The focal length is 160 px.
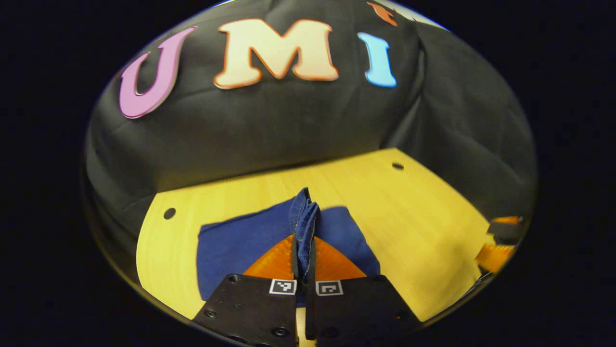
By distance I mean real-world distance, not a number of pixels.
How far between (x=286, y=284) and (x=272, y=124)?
37.4 centimetres

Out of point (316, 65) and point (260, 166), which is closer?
point (316, 65)

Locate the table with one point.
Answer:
(409, 217)

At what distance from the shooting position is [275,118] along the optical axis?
353 mm

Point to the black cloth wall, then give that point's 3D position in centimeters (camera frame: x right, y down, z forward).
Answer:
(269, 120), at (-9.4, -15.6, 35.1)

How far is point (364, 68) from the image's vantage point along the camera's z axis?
31.3 cm

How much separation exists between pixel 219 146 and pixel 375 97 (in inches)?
18.55

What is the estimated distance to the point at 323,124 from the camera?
40.4 centimetres

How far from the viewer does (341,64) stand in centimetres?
29.6

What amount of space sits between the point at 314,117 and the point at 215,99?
0.841 ft

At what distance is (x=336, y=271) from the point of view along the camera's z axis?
0.257 ft

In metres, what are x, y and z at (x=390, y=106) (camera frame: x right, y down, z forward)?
(0.279, -0.266, 0.416)

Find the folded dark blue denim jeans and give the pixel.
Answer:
(240, 243)

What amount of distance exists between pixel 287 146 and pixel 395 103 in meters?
0.406

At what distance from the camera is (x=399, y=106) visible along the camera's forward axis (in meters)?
0.424

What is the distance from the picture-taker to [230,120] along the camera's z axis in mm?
307

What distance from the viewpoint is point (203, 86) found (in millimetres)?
227

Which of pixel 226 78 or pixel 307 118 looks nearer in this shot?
pixel 226 78

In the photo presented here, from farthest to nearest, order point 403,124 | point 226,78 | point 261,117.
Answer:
1. point 403,124
2. point 261,117
3. point 226,78

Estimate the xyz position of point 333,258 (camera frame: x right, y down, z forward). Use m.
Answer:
(0.019, 0.067, 0.097)
